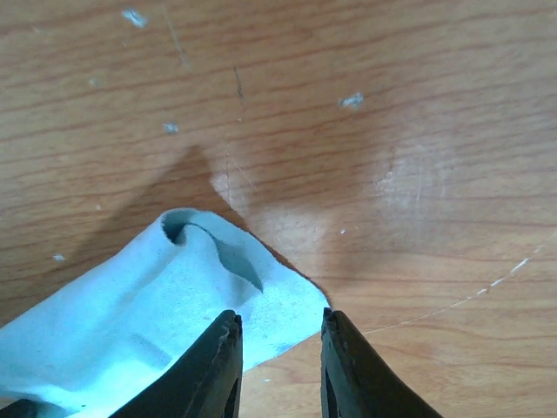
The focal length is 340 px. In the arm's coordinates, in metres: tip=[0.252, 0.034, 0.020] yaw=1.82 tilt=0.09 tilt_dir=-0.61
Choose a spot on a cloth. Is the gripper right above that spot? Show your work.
Cloth: at (93, 344)
Going straight down, the gripper lands at: (285, 295)
Error right in the picture ≈ -0.063 m
Error up in the picture ≈ -0.018 m
Picture right, in the arm's axes = (cos(yaw), sin(yaw)) = (cos(1.82), sin(1.82)) = (-0.247, 0.969)
Picture up, in the arm's axes = (-sin(yaw), cos(yaw)) = (-0.969, -0.247)
Move = error right × picture right + error up × picture up = -0.063 × (-0.247, 0.969) + (-0.018) × (-0.969, -0.247) = (0.033, -0.057) m
Target = tip + move = (0.252, 0.034) + (0.033, -0.057) = (0.285, -0.023) m
Distance to move = √(0.033² + (-0.057)²) = 0.066 m
Lined up (within 0.02 m)? 0.066 ≥ 0.02, so no
